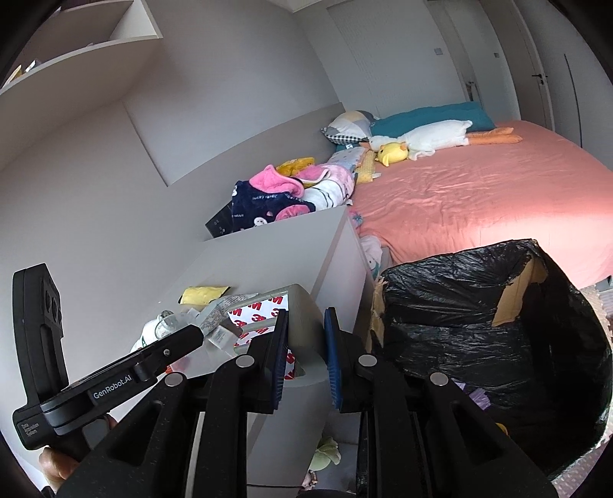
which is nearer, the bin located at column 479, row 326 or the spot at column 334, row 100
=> bin located at column 479, row 326
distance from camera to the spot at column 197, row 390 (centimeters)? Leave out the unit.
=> 6.7
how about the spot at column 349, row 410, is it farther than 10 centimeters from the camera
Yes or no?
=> no
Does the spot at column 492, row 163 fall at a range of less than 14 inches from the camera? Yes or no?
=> no
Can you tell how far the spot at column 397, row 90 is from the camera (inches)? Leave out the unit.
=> 83.6
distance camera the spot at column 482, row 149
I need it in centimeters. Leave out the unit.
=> 101.4
